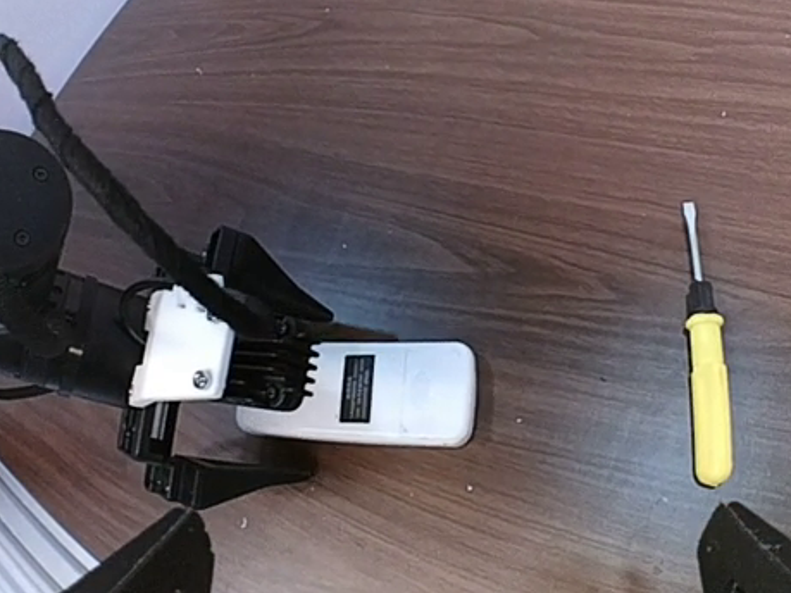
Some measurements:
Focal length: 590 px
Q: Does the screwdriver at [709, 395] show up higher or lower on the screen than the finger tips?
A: Higher.
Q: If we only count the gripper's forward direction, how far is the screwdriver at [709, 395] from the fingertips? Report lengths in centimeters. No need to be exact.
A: Approximately 13 centimeters.
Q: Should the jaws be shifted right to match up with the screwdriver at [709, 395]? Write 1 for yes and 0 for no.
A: 1
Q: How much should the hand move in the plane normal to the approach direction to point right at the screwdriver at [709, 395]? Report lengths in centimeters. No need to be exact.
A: 12 centimeters right / 8 centimeters down.
